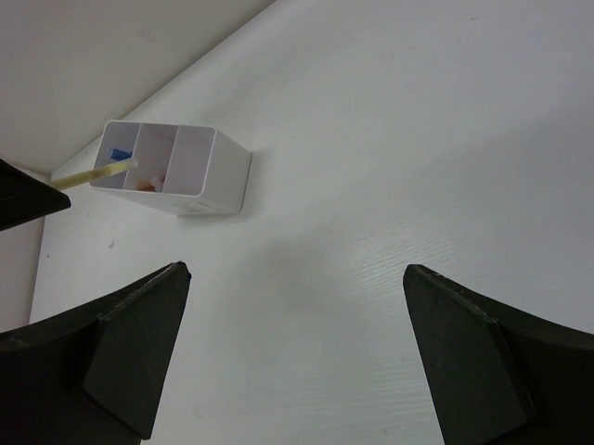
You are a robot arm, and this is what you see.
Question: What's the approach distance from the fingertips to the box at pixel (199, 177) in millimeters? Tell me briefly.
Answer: Estimated 274 millimeters.

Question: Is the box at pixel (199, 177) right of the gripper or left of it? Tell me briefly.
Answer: Left.

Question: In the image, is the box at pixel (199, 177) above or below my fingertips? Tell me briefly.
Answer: In the image, the box at pixel (199, 177) is above the fingertips.

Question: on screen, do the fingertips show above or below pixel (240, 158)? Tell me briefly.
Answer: In the 2D image, the fingertips are below pixel (240, 158).

